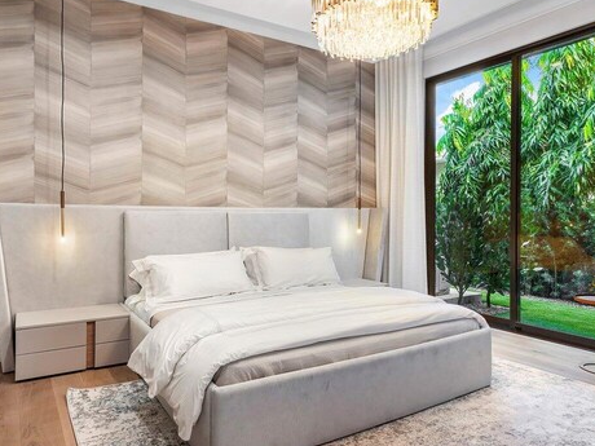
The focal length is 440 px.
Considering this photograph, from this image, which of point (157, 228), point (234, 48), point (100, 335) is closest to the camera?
point (100, 335)

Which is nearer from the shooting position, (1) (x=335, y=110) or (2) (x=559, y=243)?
(2) (x=559, y=243)

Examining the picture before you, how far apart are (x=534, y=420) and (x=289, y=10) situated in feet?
11.7

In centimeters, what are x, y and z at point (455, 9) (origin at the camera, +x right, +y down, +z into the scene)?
(136, -185, 401)

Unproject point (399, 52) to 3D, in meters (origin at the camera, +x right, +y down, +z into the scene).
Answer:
(0.63, -1.08, 2.89)

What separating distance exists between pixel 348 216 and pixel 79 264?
2764 mm

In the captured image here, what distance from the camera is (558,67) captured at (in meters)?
4.01

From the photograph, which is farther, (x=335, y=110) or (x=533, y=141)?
(x=335, y=110)

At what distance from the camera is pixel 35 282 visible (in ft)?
10.3

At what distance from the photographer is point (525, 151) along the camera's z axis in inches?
166

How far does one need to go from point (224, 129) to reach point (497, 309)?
10.5 feet

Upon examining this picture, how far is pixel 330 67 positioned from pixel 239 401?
13.1 ft

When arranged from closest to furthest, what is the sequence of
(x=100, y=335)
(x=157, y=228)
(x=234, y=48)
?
(x=100, y=335) < (x=157, y=228) < (x=234, y=48)

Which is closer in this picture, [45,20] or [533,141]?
[45,20]

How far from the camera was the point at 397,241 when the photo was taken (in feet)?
16.0

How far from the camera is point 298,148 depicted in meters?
4.71

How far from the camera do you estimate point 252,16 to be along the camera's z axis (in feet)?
13.1

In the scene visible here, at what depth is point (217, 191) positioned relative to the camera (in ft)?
13.7

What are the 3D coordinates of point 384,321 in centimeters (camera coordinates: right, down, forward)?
(48, 55, 250)

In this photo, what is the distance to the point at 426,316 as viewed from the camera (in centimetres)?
268

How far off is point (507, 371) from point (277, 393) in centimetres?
205

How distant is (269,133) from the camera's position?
451cm

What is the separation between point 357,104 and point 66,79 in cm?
304
